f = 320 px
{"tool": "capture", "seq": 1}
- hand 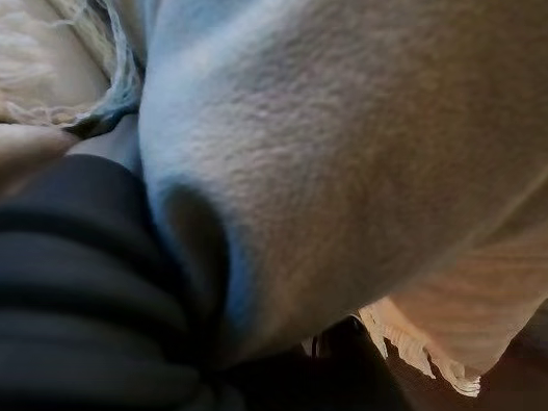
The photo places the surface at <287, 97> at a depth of 2.2 in.
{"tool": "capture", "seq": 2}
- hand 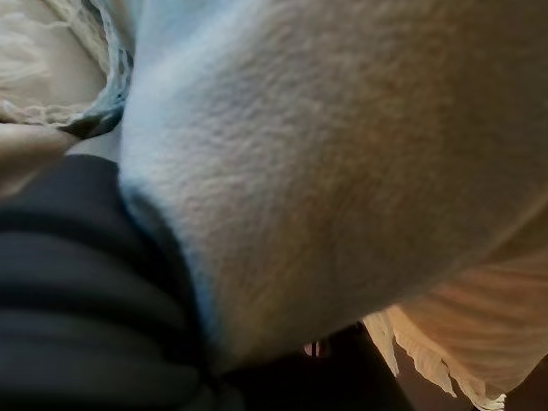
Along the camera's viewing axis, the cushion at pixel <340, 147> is 2.2 in out.
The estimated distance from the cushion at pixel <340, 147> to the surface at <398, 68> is 0.6 in.
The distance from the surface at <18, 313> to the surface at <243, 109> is 1.8 in.
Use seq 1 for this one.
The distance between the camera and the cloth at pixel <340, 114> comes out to 2.2 in.
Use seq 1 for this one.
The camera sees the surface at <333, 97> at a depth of 2.2 in.
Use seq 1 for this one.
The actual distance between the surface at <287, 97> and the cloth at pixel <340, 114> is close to 0.4 in.
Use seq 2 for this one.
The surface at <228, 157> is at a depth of 2.2 in.
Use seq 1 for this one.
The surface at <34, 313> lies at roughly 1.8 in from the camera.
